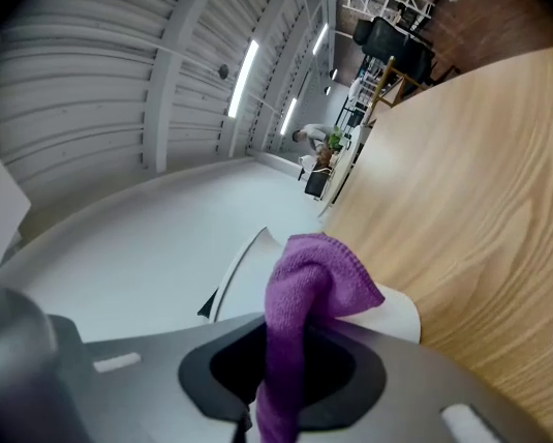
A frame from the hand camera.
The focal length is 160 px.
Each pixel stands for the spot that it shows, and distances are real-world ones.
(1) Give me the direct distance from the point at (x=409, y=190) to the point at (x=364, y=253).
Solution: 24 cm
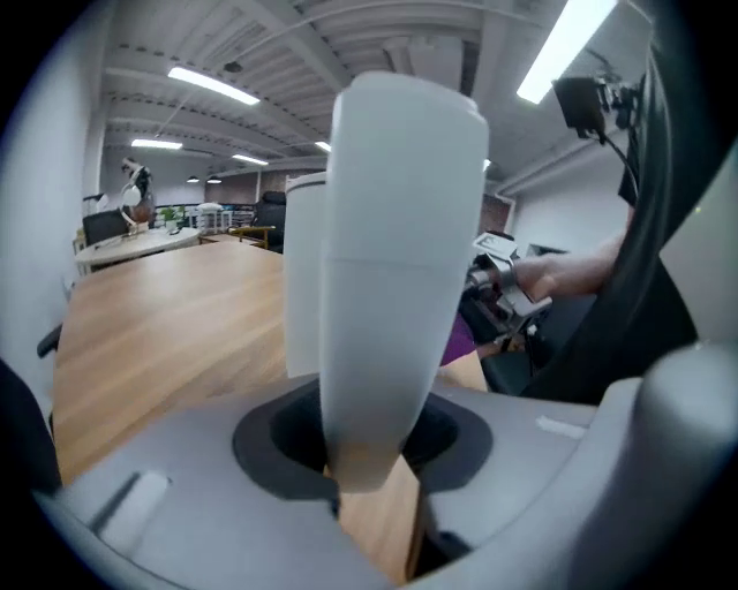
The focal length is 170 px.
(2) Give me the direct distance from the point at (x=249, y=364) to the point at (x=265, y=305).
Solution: 19 cm
